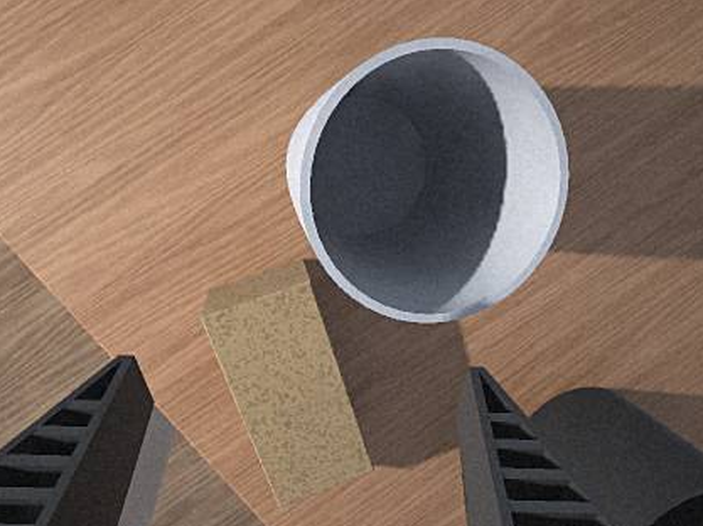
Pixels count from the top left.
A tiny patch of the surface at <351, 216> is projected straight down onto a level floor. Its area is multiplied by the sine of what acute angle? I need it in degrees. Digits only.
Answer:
90
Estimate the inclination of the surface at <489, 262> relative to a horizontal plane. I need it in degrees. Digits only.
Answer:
90
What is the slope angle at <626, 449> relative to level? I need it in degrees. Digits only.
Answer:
90
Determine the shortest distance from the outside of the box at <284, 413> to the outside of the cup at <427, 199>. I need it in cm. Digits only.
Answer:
1.7
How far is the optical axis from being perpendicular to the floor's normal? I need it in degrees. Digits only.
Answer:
73
